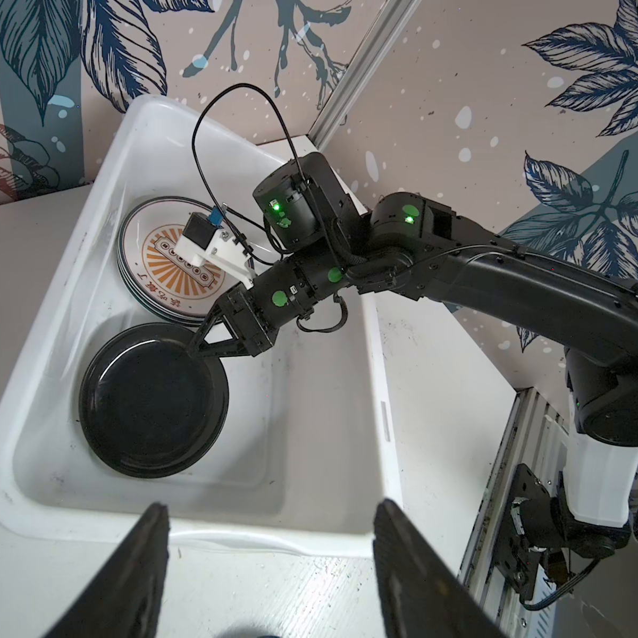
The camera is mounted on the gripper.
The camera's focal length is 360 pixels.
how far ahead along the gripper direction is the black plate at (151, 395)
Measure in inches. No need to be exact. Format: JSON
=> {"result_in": 10}
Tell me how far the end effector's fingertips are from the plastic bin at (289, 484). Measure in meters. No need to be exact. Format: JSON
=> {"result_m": 0.36}
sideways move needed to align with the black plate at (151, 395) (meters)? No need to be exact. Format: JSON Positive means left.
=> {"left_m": 0.13}
